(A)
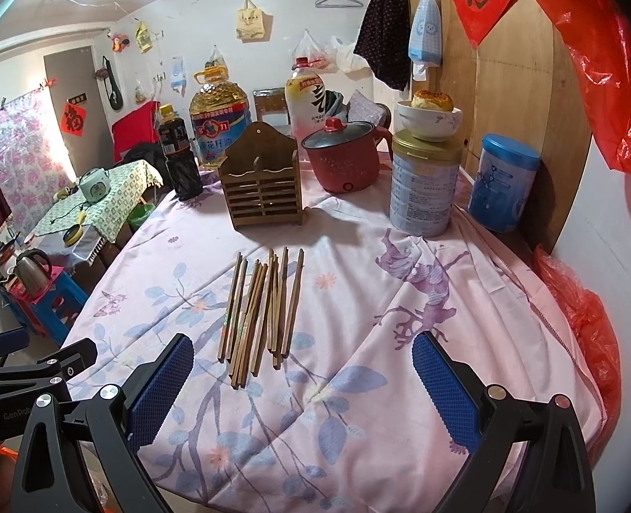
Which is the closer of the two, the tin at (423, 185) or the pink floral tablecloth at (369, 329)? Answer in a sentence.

When the tin at (423, 185) and the pink floral tablecloth at (369, 329) are compared by distance to the camera, the closer is the pink floral tablecloth.

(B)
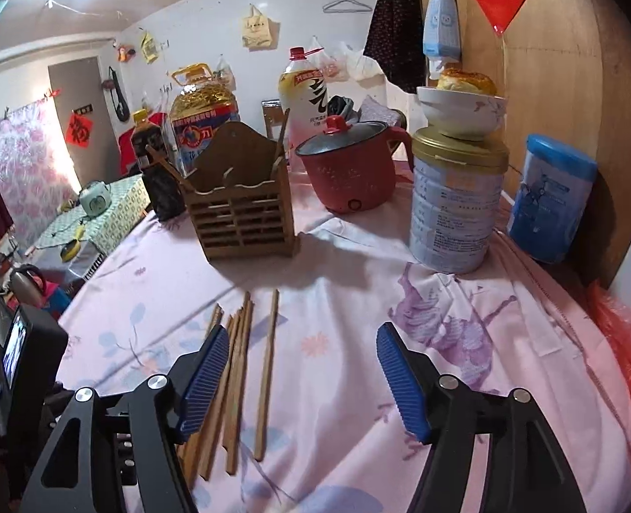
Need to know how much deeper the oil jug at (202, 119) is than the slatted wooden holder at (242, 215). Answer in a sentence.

The difference in camera distance, the oil jug at (202, 119) minus the slatted wooden holder at (242, 215), is 0.137 m.

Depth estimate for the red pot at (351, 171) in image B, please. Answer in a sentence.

Seen from the camera, the red pot at (351, 171) in image B lies at a depth of 0.405 m.

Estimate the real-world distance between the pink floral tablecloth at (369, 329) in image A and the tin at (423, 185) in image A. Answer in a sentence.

The segment joining the pink floral tablecloth at (369, 329) in image A and the tin at (423, 185) in image A has a length of 0.254 m.

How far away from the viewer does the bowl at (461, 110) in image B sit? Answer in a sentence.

The camera is separated from the bowl at (461, 110) in image B by 0.228 m.

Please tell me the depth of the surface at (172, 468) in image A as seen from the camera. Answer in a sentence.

From the look of it, the surface at (172, 468) in image A is 0.195 m from the camera.

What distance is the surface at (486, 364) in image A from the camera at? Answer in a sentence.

The estimated depth of the surface at (486, 364) in image A from the camera is 0.266 m.

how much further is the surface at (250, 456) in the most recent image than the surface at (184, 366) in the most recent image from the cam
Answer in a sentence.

Along the optical axis, the surface at (250, 456) in the most recent image lies beyond the surface at (184, 366) in the most recent image by 0.097 m.

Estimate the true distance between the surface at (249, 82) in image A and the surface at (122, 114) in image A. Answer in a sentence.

The surface at (122, 114) in image A lies at a distance from the surface at (249, 82) in image A of about 1.576 m.

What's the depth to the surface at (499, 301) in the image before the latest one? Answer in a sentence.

The surface at (499, 301) in the image before the latest one is at a depth of 0.334 m.

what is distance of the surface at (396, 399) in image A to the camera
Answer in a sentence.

Relative to the camera, the surface at (396, 399) in image A sits at a depth of 0.260 m.

